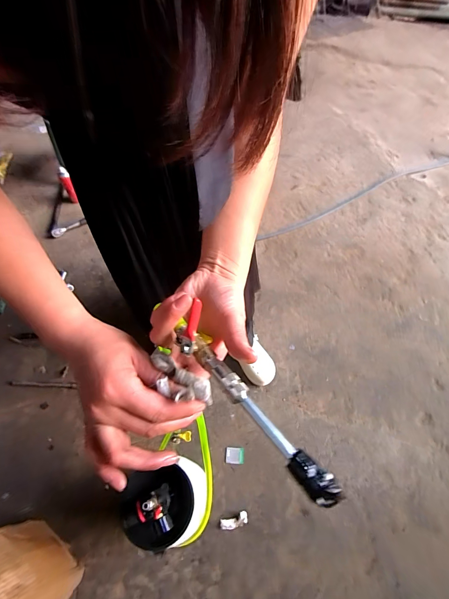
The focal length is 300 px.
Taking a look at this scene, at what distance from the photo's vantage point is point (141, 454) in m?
0.25

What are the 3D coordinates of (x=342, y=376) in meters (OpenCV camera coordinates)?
(0.428, 0.281, 1.079)

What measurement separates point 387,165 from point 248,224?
5.752 ft

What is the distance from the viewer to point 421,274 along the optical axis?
1273mm

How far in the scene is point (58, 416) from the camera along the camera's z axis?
1015 mm

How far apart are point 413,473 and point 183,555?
730mm

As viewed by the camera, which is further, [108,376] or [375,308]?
[375,308]

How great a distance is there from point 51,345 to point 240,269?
202 mm

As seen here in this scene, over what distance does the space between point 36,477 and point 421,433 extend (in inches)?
48.91

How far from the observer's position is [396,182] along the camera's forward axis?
157.8 centimetres

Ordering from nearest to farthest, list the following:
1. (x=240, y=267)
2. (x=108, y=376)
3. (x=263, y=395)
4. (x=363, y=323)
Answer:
(x=108, y=376) < (x=240, y=267) < (x=263, y=395) < (x=363, y=323)

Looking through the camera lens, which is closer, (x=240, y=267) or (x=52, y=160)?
(x=240, y=267)

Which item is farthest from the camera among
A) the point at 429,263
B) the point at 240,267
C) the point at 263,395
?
the point at 429,263

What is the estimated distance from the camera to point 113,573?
79.9cm

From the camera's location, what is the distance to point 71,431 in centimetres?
97.9

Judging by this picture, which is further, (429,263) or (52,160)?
(52,160)

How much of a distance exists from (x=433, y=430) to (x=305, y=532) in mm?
533

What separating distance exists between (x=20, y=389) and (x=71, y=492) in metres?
0.40

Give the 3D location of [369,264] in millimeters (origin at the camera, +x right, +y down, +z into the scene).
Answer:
(636, -154, 1301)

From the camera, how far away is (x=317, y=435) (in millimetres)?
952

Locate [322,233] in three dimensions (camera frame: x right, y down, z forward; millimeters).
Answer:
(465, -312, 1406)

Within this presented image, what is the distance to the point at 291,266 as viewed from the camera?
129.4 cm

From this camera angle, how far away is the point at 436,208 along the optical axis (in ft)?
4.80
